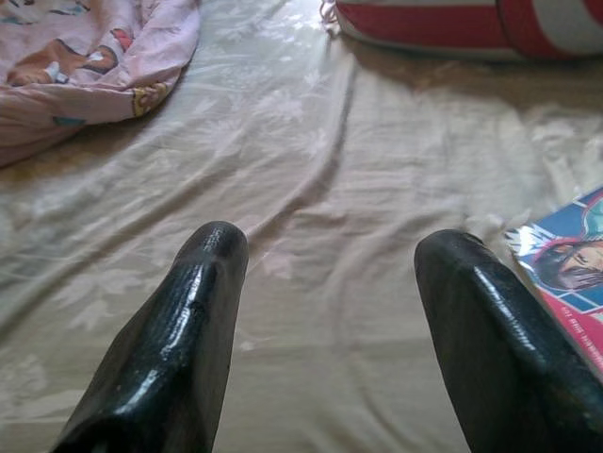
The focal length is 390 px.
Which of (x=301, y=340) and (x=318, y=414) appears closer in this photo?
(x=318, y=414)

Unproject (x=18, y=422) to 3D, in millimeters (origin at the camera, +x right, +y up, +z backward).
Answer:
(-211, -145, -284)

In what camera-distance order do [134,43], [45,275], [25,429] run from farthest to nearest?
[134,43]
[45,275]
[25,429]

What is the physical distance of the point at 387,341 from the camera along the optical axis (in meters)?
0.33

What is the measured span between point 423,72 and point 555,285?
436 millimetres

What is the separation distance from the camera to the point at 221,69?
25.53 inches

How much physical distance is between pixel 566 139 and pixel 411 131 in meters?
0.22

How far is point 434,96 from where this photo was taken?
1.967 feet

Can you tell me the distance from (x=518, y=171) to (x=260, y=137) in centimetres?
33.9

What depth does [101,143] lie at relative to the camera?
504mm

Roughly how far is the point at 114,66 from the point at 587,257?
67.0 centimetres

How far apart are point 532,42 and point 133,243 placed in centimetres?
67.2

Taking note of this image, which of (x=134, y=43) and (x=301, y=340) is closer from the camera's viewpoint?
(x=301, y=340)

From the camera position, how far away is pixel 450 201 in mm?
440

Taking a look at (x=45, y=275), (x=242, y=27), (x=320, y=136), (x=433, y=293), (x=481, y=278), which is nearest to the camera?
(x=481, y=278)

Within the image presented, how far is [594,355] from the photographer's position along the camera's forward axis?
1.020 feet

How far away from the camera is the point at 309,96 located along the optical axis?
0.59 metres

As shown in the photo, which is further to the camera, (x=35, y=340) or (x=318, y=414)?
(x=35, y=340)

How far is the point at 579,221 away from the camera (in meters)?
0.42

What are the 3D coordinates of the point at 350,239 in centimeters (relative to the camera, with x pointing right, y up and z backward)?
(5.2, -1.2, -40.3)

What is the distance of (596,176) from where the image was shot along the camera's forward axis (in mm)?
475

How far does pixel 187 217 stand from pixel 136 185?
8.7 centimetres

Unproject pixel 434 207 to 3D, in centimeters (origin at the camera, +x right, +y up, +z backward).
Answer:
(15.1, 2.3, -43.2)
